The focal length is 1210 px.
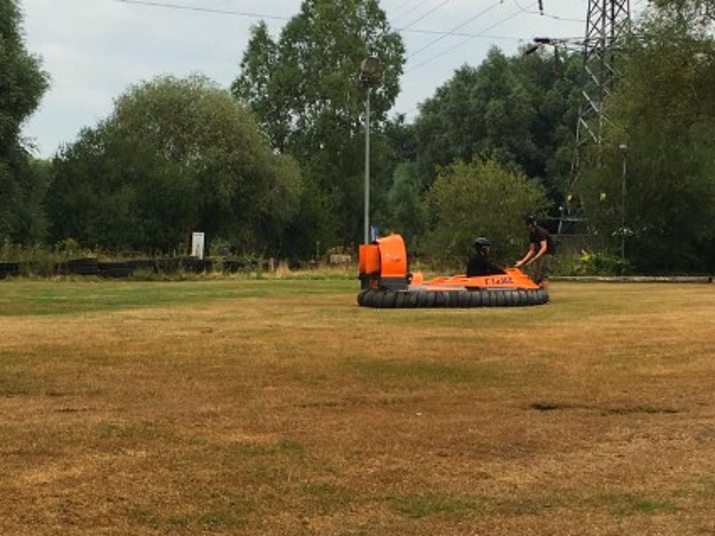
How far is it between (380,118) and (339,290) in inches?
1783

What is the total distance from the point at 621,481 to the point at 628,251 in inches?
1391

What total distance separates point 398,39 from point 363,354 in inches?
2378

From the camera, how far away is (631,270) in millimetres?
39719

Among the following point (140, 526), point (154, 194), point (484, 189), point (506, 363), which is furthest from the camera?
point (154, 194)

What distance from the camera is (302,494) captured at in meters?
5.44

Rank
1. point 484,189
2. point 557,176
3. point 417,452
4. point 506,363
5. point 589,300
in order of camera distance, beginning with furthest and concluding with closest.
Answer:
point 557,176, point 484,189, point 589,300, point 506,363, point 417,452

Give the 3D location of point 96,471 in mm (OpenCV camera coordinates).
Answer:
(-1274, 994, 5897)

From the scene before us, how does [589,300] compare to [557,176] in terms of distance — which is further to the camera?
[557,176]

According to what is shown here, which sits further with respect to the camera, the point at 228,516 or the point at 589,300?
the point at 589,300

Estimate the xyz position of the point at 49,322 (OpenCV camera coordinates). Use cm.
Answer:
(-406, 72, 1592)

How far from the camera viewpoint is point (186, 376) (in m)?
9.85

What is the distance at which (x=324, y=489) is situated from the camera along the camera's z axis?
18.2ft

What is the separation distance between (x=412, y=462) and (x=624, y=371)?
185 inches

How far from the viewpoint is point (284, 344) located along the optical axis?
12806 millimetres

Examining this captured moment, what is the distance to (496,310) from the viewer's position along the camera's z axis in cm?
1892

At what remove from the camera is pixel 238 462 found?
6140 mm

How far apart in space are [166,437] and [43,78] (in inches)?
1657

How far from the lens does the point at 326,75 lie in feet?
222

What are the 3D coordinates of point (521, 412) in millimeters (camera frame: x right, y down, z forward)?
(1093, 958, 8015)

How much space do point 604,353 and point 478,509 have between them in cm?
719

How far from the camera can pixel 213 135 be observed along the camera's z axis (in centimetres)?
5662

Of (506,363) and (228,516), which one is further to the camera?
(506,363)
